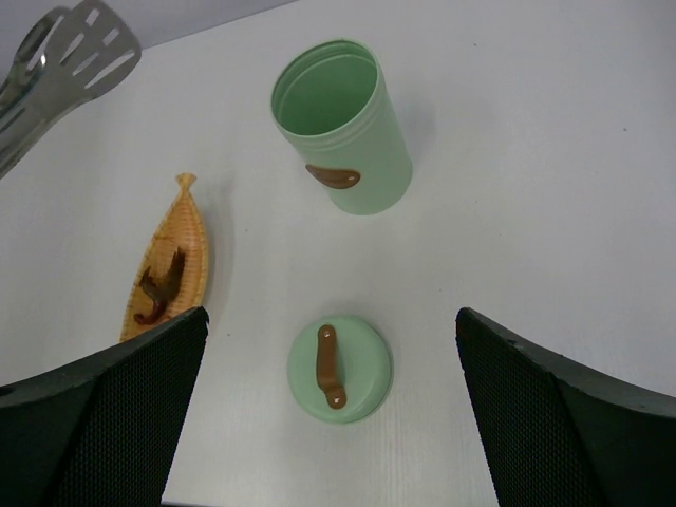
Input: Would the hand remain short of the orange leaf-shaped tray near <182, 227> following a 5 inches forward move along its axis?
A. No B. Yes
Output: B
Input: what depth is the green lid near <362, 361> at
A. 27.8 inches B. 15.7 inches
Output: B
Input: How far must the arm move sideways so the gripper is aligned with the green lid near <362, 361>?
A. 1.1 inches to the right B. 1.1 inches to the left
Output: A
Input: Give the lateral move that would center the gripper on the orange leaf-shaped tray near <182, 227>.
A. 7.7 inches to the right B. 7.7 inches to the left
Output: B
